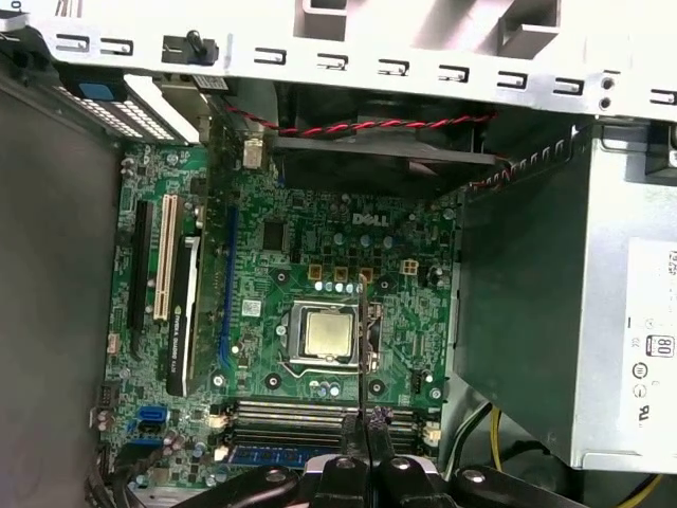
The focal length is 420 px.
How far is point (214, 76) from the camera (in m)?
0.15
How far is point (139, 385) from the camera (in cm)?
29.6
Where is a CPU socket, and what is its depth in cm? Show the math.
Pixel: (323, 339)
Opposite edges: (323, 302), (323, 365)
Apparent size = 365 - 302 = 63 px
True size: about 4.5 cm
Distance = focal length * true size / apparent size = 420 * 4.5 / 63 = 30.0 cm
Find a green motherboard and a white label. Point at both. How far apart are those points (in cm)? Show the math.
Green motherboard: pixel (286, 259), depth: about 30.3 cm
White label: pixel (650, 362), depth: about 16.8 cm
Offset in the image plane: about 16.9 cm
Depth offset = 30.3 - 16.8 = 13.5 cm
Straight-line distance = sqrt(offset in the image plane^2 + depth offset^2) = sqrt(16.9^2 + 13.5^2) = 21.6 cm
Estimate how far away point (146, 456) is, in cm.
27.3
